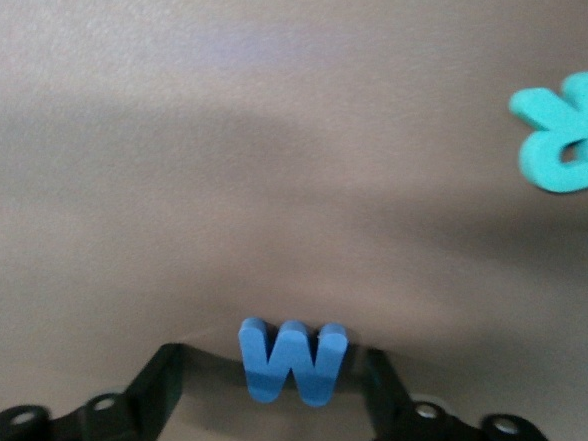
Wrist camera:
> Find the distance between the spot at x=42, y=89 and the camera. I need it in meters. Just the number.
0.127
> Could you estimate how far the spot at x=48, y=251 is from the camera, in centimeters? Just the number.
13.9
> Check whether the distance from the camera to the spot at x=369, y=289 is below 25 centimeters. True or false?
True.
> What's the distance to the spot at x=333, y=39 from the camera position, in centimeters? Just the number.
12.0
